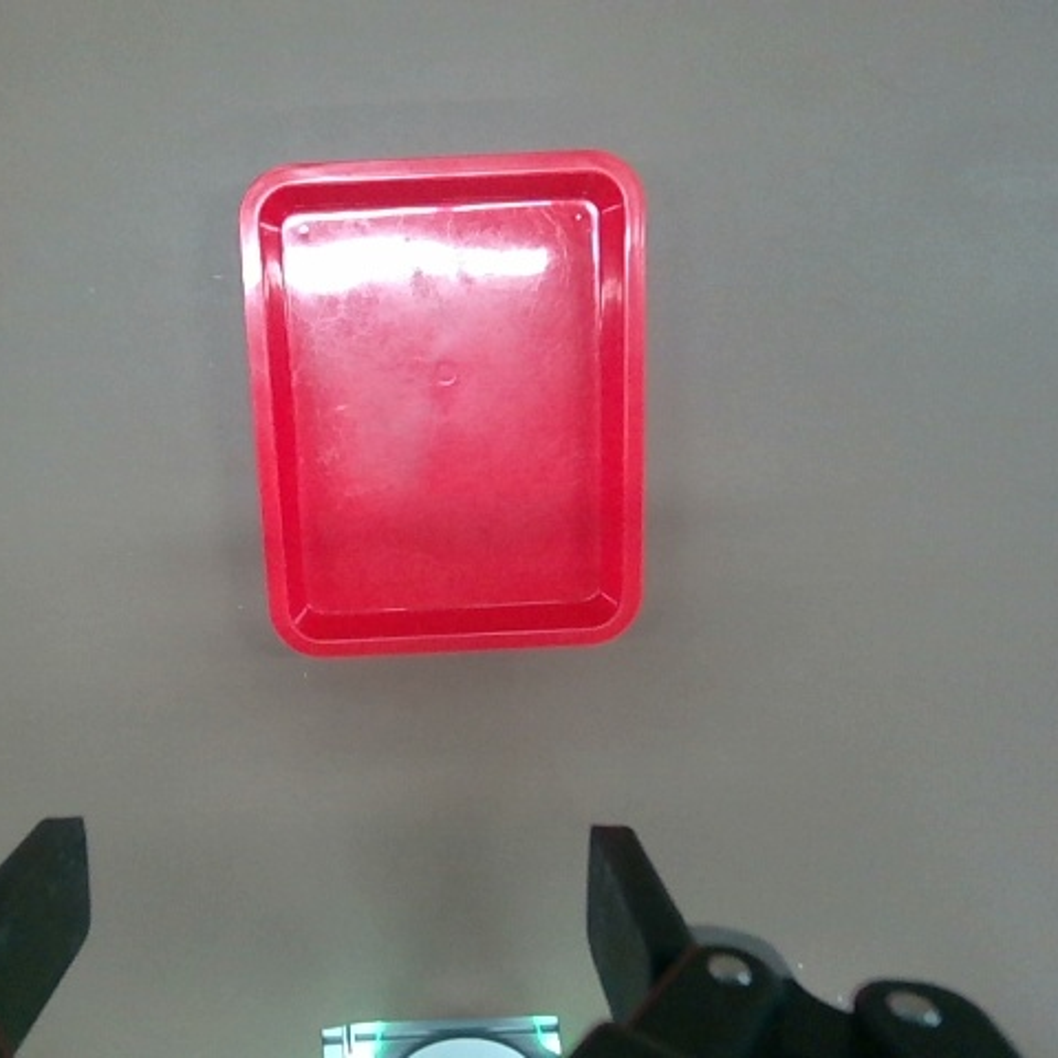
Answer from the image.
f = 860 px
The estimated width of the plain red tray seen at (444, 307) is 260 millimeters.
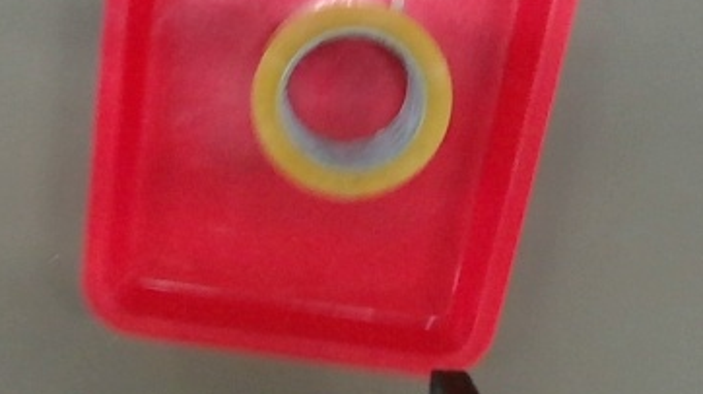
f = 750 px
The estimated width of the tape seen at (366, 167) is 110 millimeters.
